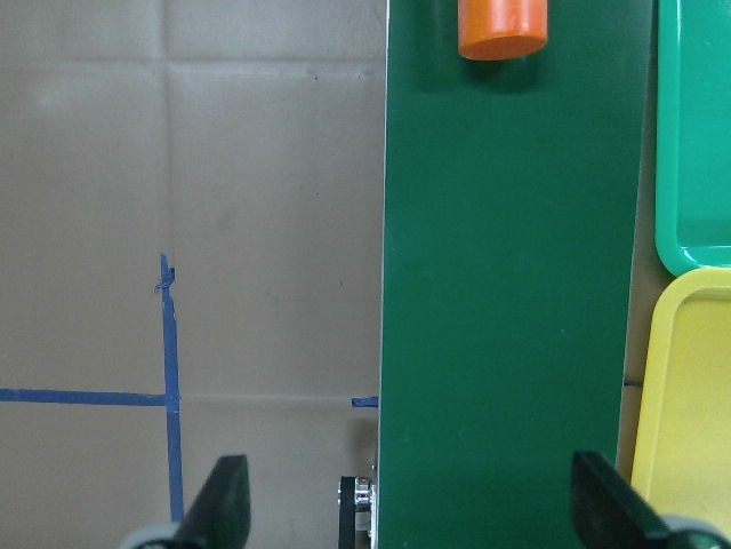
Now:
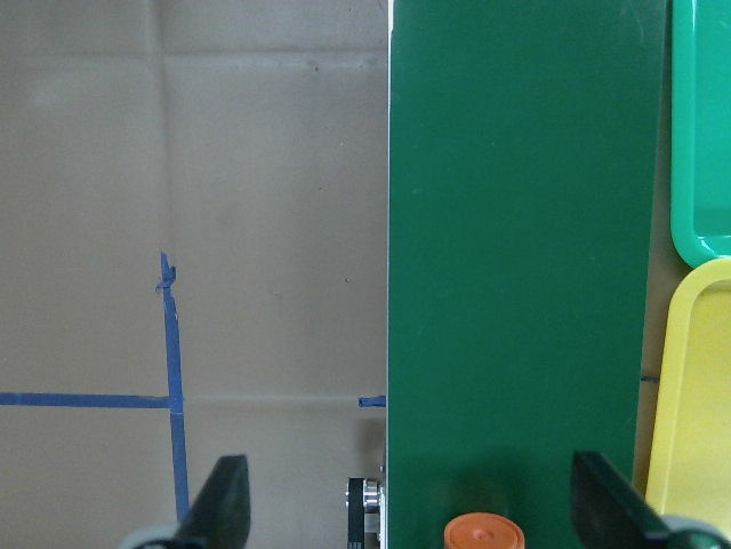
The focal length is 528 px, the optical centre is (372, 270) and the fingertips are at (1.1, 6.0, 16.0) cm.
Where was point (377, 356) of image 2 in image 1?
[370, 357]
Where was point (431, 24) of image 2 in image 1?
[426, 44]
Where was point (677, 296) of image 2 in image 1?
[660, 305]
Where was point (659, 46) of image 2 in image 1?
[645, 63]
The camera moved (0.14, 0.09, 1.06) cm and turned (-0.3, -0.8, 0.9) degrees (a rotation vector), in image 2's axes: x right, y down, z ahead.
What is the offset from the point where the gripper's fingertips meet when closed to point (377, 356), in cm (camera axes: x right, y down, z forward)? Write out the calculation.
Match in image 1: (370, 357)
Lens distortion: small
With the camera's turn undone = (370, 357) rotated by (0.3, 0.8, -0.9) degrees = (379, 354)
Shift in x = 379 - 377 = 2 px, too small to triangulate
Depth by eye ≈ 38.7 cm
Right of the camera = (x - centre x) * depth / focal length = (377 - 372) * 38.7 / 528 = 0.4 cm
Down from the camera = (y - centre y) * depth / focal length = (356 - 270) * 38.7 / 528 = 6.3 cm
From the fingertips = (right, down, depth) - fingertips = (0.4, 6.3, 38.7) - (1.1, 6.0, 16.0) = (-0.7, 0.3, 22.7) cm
Between the fingers? no
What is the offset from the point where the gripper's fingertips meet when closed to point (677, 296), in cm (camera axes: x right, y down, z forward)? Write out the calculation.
Match in image 1: (660, 305)
Lens distortion: small
With the camera's turn undone = (660, 305) rotated by (0.3, 0.8, -0.9) degrees = (670, 298)
Shift in x = 670 - 677 = -7 px, too small to triangulate
Depth by eye ≈ 34.1 cm
Right of the camera = (x - centre x) * depth / focal length = (677 - 372) * 34.1 / 528 = 19.7 cm
Down from the camera = (y - centre y) * depth / focal length = (296 - 270) * 34.1 / 528 = 1.7 cm
From the fingertips = (right, down, depth) - fingertips = (19.7, 1.7, 34.1) - (1.1, 6.0, 16.0) = (18.6, -4.3, 18.1) cm
Between the fingers? no
